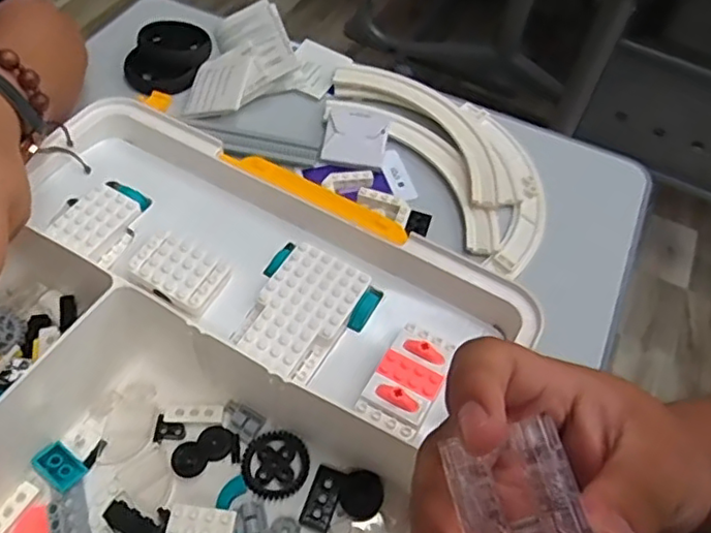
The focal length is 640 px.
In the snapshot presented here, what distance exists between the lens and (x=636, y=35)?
960 mm

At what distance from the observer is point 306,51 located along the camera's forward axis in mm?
569

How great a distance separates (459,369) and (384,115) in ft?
1.201

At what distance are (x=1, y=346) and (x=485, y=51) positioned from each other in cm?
119.9

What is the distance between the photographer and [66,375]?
352 mm

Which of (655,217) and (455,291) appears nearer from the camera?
(455,291)

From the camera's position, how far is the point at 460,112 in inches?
20.72

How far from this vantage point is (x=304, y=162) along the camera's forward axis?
492mm

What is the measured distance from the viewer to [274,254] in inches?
14.45

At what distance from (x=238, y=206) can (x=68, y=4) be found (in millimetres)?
1630

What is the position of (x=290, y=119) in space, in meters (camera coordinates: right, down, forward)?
(-0.052, -0.119, 0.517)

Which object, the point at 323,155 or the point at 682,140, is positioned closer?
the point at 323,155

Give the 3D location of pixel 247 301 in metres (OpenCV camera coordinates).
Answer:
(-0.059, 0.019, 0.351)

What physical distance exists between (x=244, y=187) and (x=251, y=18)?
248 millimetres

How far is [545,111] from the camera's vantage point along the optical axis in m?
1.454

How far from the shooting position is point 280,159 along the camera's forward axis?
491mm

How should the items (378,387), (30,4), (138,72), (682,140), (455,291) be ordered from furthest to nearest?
(682,140) → (138,72) → (30,4) → (455,291) → (378,387)

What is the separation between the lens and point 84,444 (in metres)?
0.342

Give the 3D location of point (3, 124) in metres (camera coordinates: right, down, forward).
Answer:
(-0.169, -0.068, 0.308)

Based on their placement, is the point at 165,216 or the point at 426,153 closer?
the point at 165,216

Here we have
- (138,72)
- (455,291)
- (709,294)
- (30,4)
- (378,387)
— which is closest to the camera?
(378,387)

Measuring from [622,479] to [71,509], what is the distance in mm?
267

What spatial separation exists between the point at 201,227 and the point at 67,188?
8.2cm
